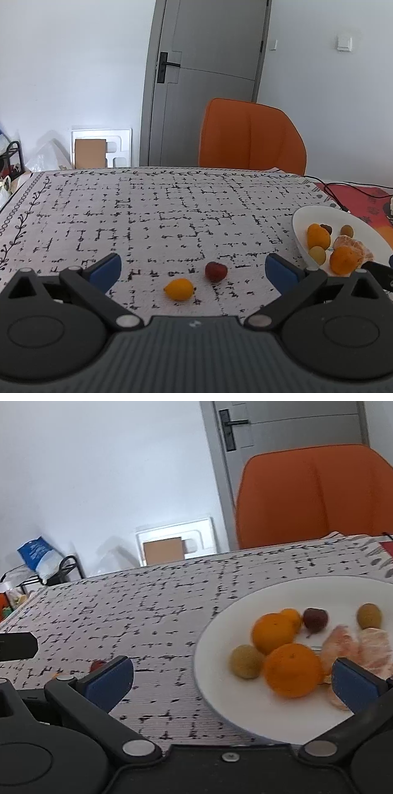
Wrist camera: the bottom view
Q1. Tell me which of point x=214, y=558 and the dark red fruit seen at x=316, y=619 is more distant from the lens. Reply in plain English.
A1. Probably point x=214, y=558.

Q2. Tell me which of the peeled orange seen at x=368, y=649 and point x=51, y=434 is more distant from the lens. Reply in plain English.
A2. Probably point x=51, y=434.

Q3. Tell me which of point x=325, y=720 and point x=182, y=548 is more distant from the lens. Reply in plain English.
A3. Probably point x=182, y=548.

Q4. Tell me which of point x=72, y=616 and point x=375, y=704 is more distant from the lens. Reply in plain English.
A4. Probably point x=72, y=616.

Q5. How far apart are point x=375, y=704 and the peeled orange seen at x=368, y=649 in real space, point to point? Reply in plain English.
A5. Just about 7.0 in.

Q6. Is point x=358, y=412 in excess of 40 in from the lens?
A6. Yes.

Q7. Roughly how far is point x=51, y=434 from point x=72, y=616 in the actual scene? Reply in plain English.
A7. Looks like 69.7 in.

